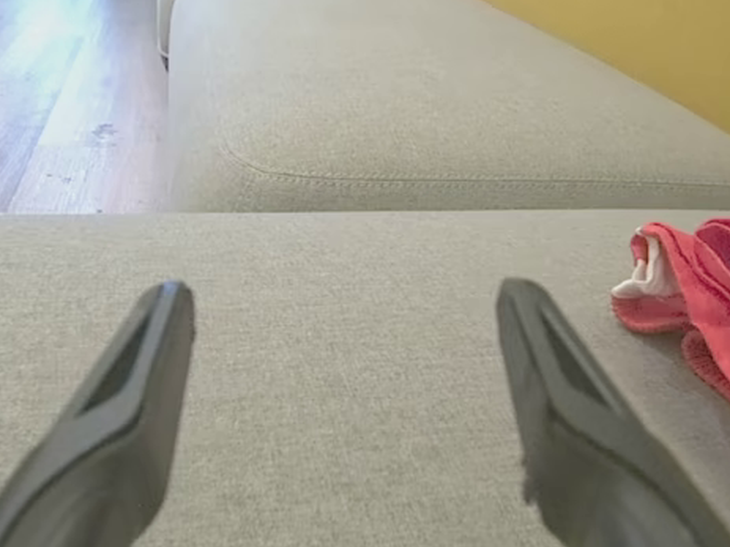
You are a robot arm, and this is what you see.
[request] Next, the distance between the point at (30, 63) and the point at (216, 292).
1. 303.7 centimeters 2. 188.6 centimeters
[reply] 2
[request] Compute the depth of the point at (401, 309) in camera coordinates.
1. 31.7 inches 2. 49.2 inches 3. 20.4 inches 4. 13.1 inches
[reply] 4
